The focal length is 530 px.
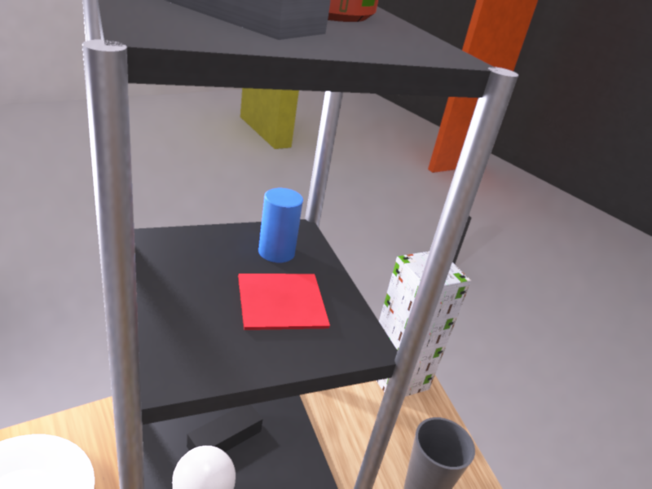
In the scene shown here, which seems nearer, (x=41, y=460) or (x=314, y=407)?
(x=41, y=460)

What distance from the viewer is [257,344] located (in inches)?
17.87

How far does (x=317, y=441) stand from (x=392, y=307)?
0.203 meters

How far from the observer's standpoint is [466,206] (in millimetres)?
370

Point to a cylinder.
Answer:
(279, 224)

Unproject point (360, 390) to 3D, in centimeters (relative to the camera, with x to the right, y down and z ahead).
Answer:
(5.1, 21.5, 78.6)

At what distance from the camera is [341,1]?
36.6cm

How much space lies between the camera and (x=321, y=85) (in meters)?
0.291

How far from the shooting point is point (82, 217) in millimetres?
2538

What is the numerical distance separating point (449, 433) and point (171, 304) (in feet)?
1.226

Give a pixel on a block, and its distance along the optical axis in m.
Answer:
(226, 429), 0.645 m

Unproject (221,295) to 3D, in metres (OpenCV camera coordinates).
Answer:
(-0.098, 0.048, 0.500)

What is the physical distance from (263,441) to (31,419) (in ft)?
4.167

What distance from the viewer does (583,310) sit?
2553mm

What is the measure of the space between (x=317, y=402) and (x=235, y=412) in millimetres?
135

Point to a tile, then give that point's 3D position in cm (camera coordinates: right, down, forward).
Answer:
(281, 301), at (-4.2, 5.4, 50.0)

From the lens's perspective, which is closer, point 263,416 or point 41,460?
point 41,460

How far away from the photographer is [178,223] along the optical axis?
8.606 feet

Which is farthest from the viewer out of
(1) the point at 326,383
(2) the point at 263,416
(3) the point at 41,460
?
(2) the point at 263,416

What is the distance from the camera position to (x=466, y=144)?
1.154 ft

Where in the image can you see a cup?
(442, 450)
